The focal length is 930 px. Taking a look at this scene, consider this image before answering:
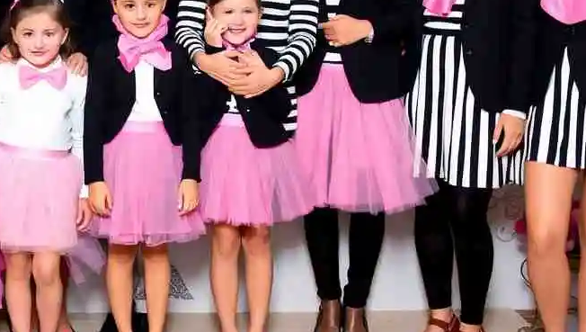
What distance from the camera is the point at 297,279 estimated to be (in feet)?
12.4

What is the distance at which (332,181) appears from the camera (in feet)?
9.84

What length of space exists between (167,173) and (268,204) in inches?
12.4

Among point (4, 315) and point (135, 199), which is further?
point (4, 315)

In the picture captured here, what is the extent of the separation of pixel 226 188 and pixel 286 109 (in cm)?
31

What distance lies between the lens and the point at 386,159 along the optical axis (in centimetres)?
298

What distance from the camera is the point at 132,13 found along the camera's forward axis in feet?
8.72

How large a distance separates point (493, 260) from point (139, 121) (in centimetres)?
163

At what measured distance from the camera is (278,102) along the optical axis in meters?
2.84

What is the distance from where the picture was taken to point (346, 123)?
2977 mm

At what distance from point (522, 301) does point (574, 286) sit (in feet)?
0.80

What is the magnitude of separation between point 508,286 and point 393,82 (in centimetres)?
130

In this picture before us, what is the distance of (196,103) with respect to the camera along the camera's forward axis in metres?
2.76

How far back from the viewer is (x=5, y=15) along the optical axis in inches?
113

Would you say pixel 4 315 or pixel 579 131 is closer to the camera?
pixel 579 131

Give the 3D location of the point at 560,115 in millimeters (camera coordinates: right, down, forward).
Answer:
(758, -150, 2830)

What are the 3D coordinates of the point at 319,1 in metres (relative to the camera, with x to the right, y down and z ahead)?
(0.08, -0.52, 2.95)

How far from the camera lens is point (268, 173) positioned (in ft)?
9.25

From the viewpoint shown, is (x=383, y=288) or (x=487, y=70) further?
(x=383, y=288)

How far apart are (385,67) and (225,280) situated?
0.84 m

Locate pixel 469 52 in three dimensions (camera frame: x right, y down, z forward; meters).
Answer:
(0.53, -0.35, 2.94)
